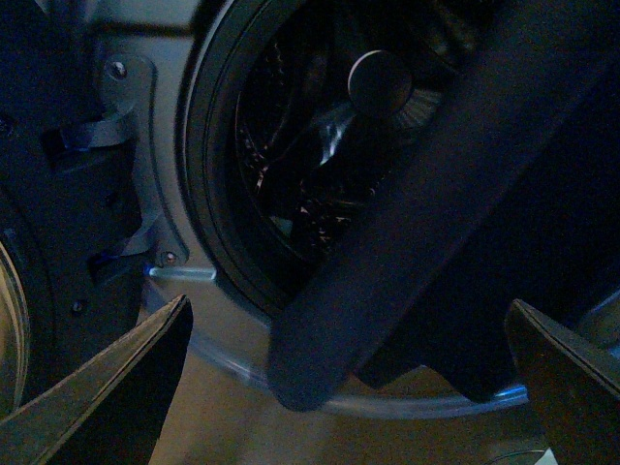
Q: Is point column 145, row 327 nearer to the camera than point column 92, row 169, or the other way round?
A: Point column 145, row 327
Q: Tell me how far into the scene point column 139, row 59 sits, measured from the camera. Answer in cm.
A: Approx. 23.2 centimetres
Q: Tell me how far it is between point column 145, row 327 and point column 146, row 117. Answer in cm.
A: Approx. 20.9 centimetres
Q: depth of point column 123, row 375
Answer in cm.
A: Approx. 6.9 centimetres
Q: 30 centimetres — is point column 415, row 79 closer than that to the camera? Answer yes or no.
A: No
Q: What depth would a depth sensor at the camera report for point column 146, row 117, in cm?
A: Approx. 25.1 centimetres
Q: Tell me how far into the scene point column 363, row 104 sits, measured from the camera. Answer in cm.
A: Approx. 66.8 centimetres
